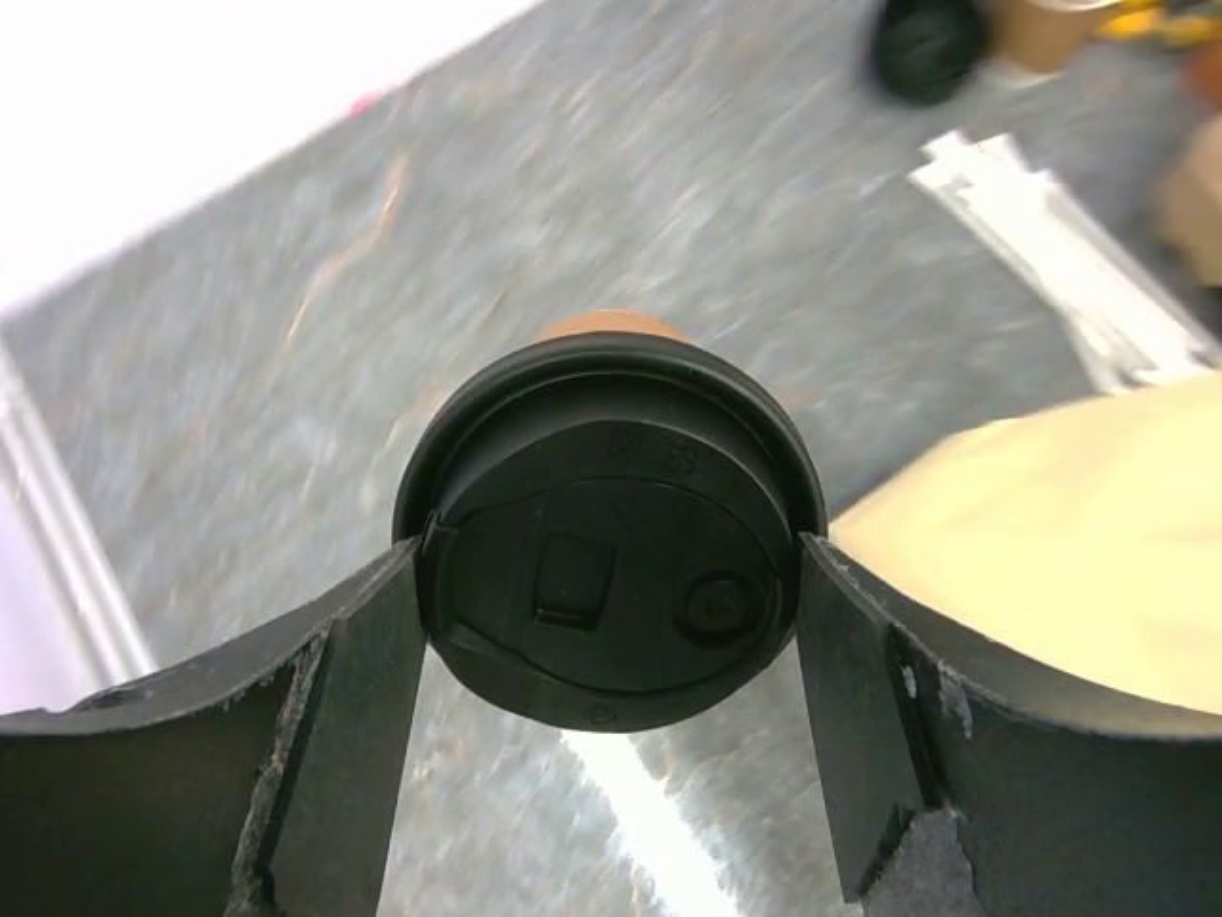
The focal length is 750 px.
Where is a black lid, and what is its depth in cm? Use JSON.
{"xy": [608, 495], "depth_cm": 13.2}
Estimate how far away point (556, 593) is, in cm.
13.9
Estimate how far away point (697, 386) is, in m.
0.139
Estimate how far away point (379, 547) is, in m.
0.531
